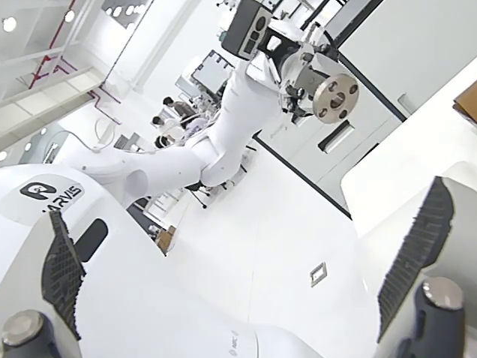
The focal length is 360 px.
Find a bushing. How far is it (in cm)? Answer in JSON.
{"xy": [334, 97], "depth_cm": 38.9}
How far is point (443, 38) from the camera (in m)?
0.960
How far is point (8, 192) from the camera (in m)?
0.383
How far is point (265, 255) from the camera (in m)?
2.985
